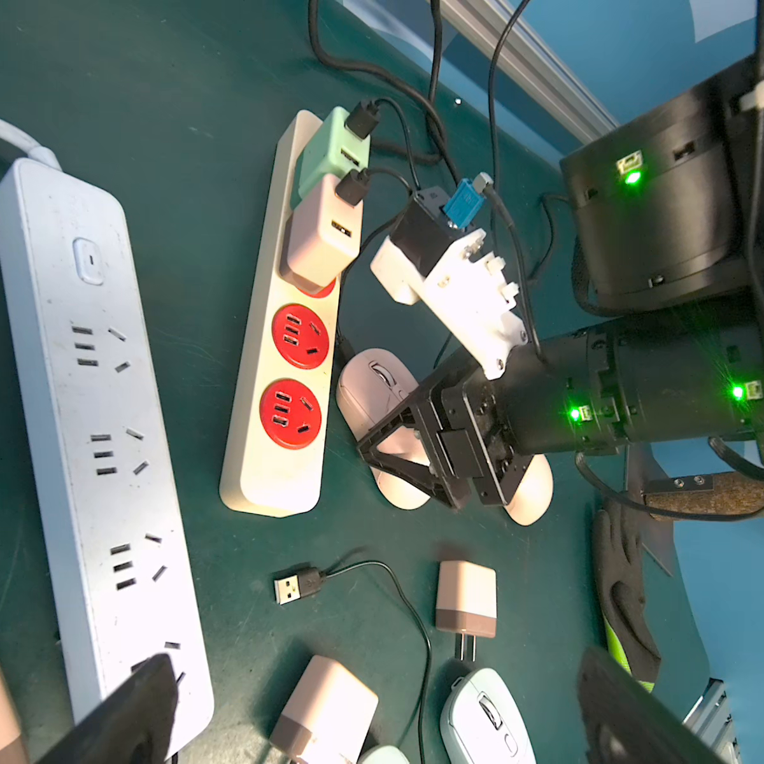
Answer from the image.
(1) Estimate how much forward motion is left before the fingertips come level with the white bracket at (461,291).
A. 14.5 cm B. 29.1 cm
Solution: A
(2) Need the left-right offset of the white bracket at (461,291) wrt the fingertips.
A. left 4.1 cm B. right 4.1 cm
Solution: B
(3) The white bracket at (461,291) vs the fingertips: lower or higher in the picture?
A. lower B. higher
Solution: B
